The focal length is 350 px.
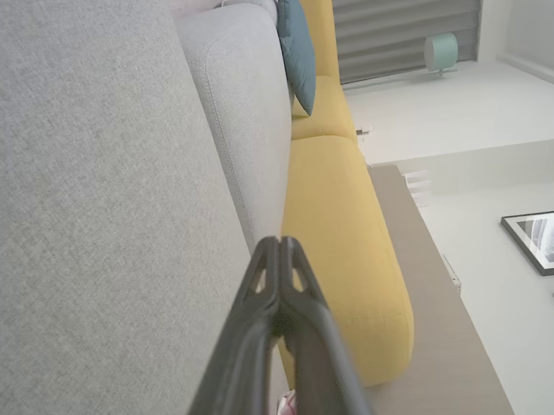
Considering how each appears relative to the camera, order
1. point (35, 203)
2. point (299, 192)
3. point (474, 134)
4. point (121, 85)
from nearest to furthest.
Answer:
point (35, 203), point (121, 85), point (299, 192), point (474, 134)

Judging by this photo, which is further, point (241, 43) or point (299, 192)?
point (299, 192)

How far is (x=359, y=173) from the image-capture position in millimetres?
1377

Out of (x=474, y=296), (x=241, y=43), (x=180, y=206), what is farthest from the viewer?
(x=474, y=296)

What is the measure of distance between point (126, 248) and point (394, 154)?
6.870 feet

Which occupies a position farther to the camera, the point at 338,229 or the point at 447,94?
the point at 447,94

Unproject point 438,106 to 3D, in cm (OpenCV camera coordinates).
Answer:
(123.1, -77.0, 264.7)

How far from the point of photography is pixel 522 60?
3095 millimetres

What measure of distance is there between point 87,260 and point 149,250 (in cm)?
5.7

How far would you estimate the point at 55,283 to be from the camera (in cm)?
16.2

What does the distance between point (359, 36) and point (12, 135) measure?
389.3 centimetres

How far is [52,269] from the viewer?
161 millimetres

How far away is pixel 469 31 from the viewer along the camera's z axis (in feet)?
11.248

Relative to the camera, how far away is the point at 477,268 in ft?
5.245

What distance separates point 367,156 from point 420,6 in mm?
2160

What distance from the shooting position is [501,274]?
1.544 meters

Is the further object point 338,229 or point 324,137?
point 324,137

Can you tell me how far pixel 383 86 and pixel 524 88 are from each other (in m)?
1.172

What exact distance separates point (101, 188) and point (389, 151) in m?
2.144

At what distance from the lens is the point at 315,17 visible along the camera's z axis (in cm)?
266.5

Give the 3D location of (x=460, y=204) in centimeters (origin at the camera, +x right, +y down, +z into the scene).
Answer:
(108.3, -1.7, 203.5)

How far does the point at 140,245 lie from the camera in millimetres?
230

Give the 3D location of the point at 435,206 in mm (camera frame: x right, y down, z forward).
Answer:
(941, -5, 2061)
